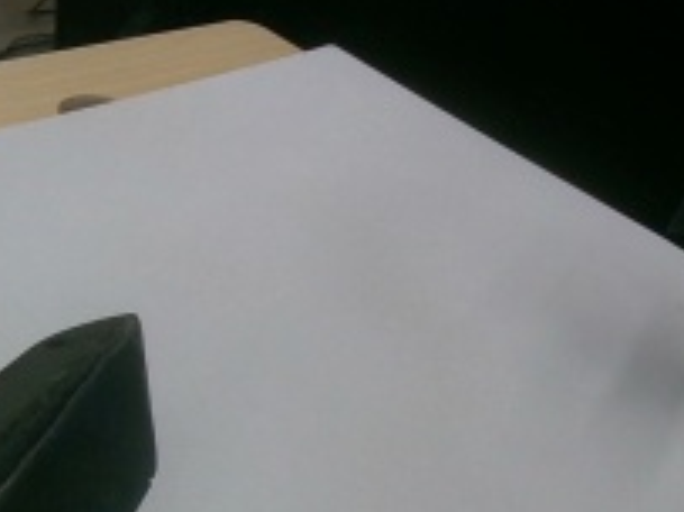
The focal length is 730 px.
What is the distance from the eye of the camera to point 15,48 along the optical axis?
6.127 ft

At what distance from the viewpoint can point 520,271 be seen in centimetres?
48.8

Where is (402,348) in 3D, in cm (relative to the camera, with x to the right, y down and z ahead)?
(3.4, 5.1, 39.7)

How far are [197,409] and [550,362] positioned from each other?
0.692ft

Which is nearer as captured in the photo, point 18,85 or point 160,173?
point 160,173

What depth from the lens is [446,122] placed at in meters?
0.634

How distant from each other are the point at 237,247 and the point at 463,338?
14.1 centimetres

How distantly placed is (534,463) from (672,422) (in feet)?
0.359

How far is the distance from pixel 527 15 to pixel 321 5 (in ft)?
1.290

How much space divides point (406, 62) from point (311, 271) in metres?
0.838

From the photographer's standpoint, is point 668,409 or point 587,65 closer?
point 668,409

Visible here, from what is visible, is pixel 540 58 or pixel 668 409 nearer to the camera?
pixel 668 409

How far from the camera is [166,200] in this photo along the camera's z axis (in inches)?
17.48

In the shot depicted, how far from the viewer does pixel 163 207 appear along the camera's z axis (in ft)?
1.436

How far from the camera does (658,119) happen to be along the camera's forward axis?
941 mm

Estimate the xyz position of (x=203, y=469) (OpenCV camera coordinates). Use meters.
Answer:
(-0.058, 0.090, 0.306)

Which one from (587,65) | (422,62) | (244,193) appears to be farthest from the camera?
(422,62)

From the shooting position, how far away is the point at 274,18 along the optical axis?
4.489ft

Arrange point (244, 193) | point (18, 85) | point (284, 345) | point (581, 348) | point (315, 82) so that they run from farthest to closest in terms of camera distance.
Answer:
point (315, 82) → point (18, 85) → point (244, 193) → point (581, 348) → point (284, 345)

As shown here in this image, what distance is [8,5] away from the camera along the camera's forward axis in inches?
76.94

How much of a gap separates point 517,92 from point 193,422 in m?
0.868

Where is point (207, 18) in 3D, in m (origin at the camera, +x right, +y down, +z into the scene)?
(-0.268, -0.476, 1.523)

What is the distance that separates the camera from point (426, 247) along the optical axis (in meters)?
0.481
